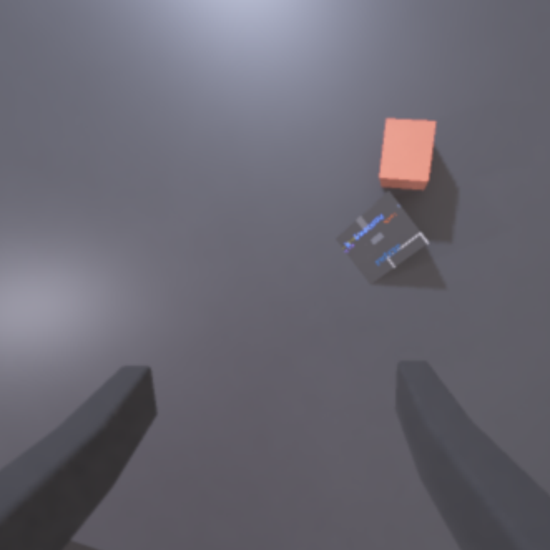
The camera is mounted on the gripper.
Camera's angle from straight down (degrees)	16
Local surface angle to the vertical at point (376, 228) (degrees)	58
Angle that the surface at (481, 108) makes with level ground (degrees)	0
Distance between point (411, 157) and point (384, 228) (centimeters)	5.4
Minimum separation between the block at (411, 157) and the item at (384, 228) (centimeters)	0.7
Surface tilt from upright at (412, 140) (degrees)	90
